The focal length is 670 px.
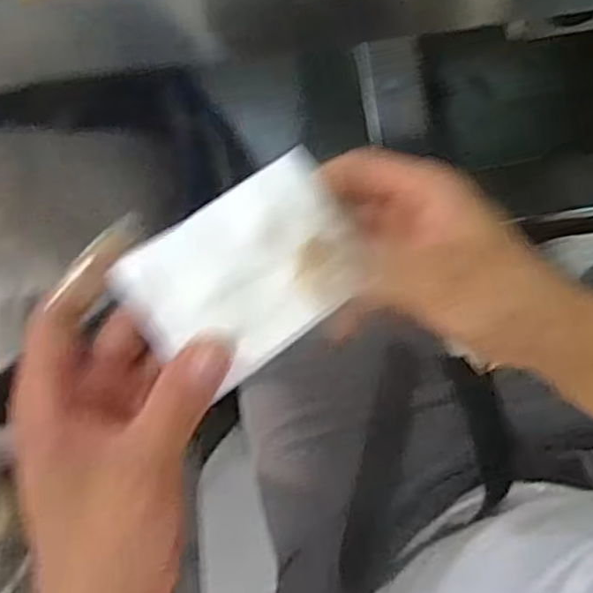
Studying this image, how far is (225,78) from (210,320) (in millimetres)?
1064

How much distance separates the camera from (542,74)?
134.3 cm

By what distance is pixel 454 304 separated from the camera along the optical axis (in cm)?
31.7

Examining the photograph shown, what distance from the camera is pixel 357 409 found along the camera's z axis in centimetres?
63.1

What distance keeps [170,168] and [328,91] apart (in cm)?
48.7

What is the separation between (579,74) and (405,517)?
110.7 cm

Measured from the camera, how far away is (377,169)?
1.090 feet

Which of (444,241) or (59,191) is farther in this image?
(59,191)

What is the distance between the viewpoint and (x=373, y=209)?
1.126 ft

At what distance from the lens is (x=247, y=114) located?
51.45 inches

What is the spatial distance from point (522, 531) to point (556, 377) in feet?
0.500

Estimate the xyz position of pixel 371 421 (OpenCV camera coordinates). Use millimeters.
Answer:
(73, 108, 625)

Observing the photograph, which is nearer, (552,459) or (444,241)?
(444,241)

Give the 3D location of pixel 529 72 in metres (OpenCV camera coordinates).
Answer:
(0.513, -0.487, 1.352)

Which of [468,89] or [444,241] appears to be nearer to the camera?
[444,241]

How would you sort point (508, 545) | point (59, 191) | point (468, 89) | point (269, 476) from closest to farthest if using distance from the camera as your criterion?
point (508, 545), point (269, 476), point (59, 191), point (468, 89)

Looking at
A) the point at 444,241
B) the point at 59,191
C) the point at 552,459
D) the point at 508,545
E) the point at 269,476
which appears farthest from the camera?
the point at 59,191

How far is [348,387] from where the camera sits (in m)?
0.638

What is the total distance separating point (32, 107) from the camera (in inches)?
31.37

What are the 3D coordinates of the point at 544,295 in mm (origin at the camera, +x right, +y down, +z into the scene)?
(120, -2, 314)

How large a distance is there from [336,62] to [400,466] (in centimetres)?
92.2

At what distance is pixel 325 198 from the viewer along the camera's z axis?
1.054 feet

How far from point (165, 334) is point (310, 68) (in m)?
1.113
